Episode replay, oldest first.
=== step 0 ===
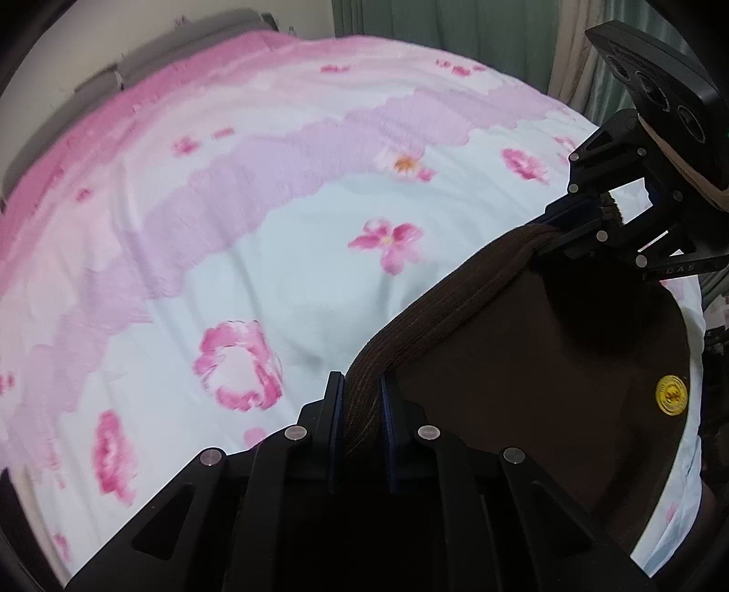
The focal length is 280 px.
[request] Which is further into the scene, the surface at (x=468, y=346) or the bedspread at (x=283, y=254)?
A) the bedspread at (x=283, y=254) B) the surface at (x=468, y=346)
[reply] A) the bedspread at (x=283, y=254)
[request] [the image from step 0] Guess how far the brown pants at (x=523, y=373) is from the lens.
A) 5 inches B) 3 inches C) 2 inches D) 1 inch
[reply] A) 5 inches
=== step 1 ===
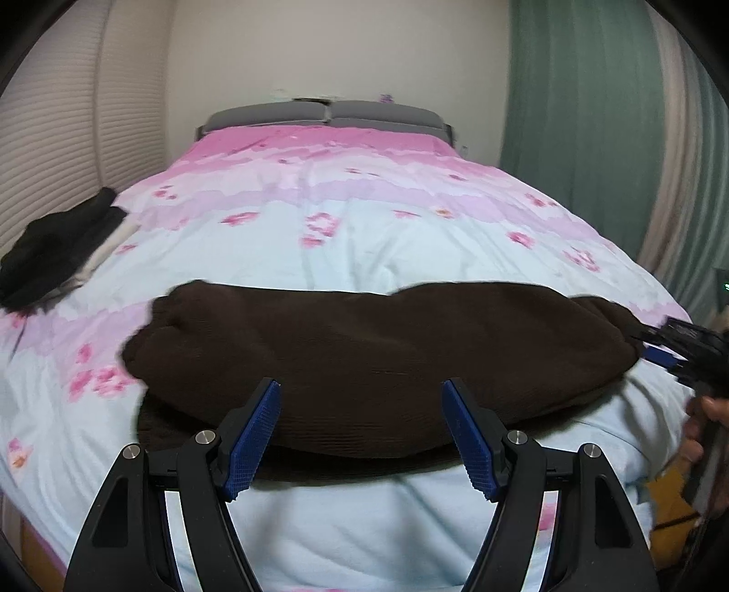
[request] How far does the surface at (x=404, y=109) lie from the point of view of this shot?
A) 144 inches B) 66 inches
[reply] B) 66 inches
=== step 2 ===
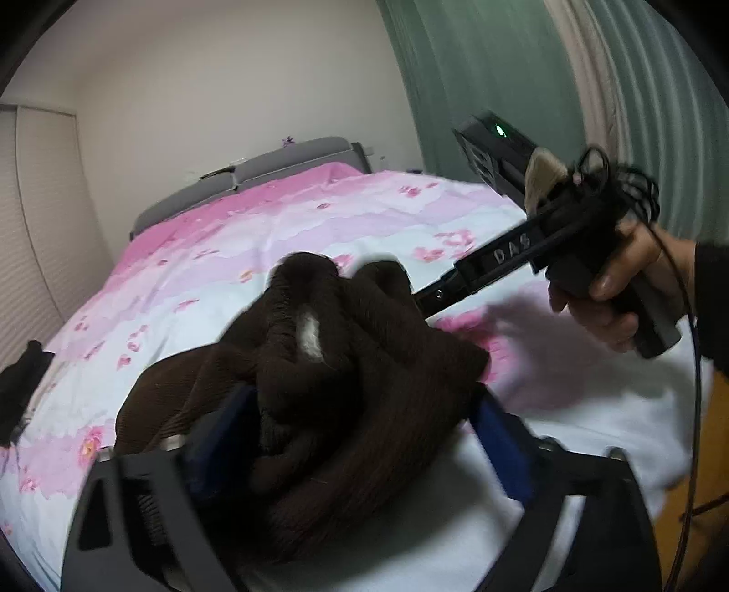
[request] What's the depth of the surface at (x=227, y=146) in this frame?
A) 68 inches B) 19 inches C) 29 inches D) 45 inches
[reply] A) 68 inches
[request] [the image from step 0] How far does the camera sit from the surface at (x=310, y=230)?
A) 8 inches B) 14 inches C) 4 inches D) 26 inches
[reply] A) 8 inches
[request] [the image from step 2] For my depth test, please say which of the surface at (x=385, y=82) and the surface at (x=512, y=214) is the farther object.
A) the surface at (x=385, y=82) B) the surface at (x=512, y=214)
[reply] A) the surface at (x=385, y=82)
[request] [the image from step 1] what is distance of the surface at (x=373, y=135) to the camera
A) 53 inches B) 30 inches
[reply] A) 53 inches
